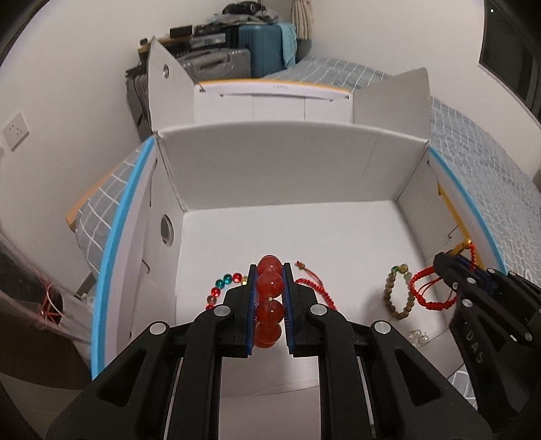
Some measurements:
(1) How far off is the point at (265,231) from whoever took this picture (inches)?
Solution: ~9.9 in
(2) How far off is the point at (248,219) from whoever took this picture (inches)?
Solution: ~10.2 in
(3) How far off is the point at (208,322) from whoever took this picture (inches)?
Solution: ~2.6 in
